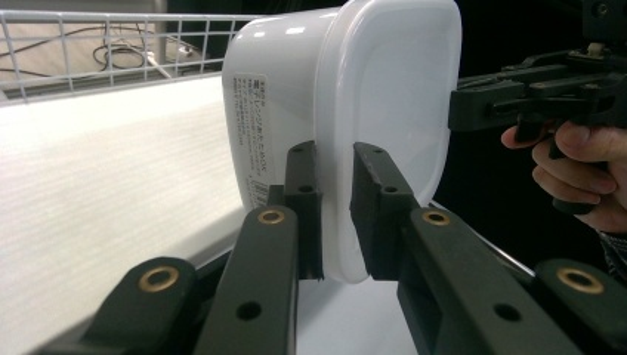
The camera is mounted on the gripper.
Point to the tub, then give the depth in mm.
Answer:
(296, 95), 133 mm
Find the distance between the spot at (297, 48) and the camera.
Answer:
About 131 mm.
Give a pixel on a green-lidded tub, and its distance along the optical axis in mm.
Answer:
Not found.
